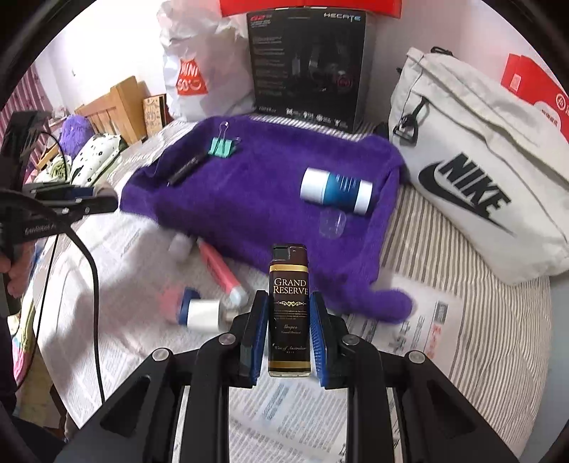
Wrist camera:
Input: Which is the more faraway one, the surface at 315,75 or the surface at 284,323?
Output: The surface at 315,75
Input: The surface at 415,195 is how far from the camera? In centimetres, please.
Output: 26.6 centimetres
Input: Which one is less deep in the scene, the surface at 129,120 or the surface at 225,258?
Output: The surface at 225,258
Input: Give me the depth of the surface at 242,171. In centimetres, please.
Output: 28.9 centimetres
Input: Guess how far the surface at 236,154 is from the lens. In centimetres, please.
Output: 31.6 centimetres
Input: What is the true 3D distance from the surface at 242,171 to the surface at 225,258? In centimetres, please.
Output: 13.5 centimetres
